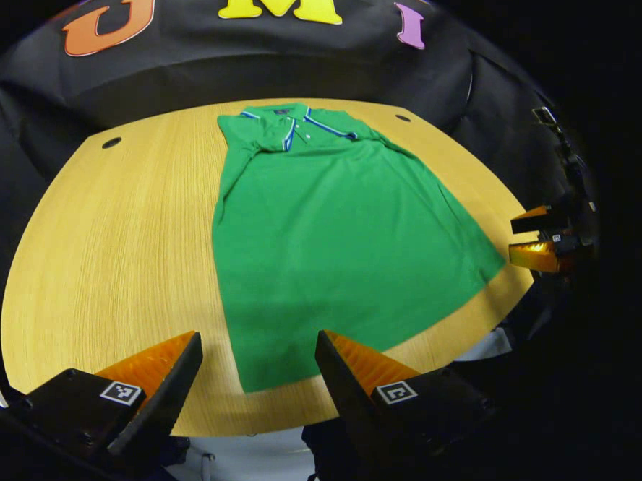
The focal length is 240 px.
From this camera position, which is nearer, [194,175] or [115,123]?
[194,175]

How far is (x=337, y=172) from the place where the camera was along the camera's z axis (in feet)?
1.053

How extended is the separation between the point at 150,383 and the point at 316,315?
0.482 feet

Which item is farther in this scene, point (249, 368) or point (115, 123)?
point (115, 123)

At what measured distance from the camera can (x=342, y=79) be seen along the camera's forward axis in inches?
21.79

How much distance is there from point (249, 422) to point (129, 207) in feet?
1.038

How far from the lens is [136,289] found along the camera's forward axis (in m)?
0.169

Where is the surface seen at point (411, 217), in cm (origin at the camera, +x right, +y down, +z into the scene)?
(12.4, -3.5, 29.4)

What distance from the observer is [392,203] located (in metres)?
0.304

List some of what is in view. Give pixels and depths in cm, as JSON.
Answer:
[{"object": "round wooden table", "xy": [113, 256], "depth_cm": 18.1}, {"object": "green polo shirt", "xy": [337, 242], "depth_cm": 24.5}]

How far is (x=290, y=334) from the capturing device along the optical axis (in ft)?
0.586

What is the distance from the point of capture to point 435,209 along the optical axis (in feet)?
1.037

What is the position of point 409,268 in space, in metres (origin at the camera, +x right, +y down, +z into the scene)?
(0.099, 0.033, 0.242)

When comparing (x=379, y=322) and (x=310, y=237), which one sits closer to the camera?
(x=379, y=322)

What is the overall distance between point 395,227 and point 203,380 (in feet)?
0.892

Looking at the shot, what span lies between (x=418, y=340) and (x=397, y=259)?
10.0 centimetres

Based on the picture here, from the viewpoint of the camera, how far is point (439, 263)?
0.833ft

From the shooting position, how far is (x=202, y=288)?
0.190m
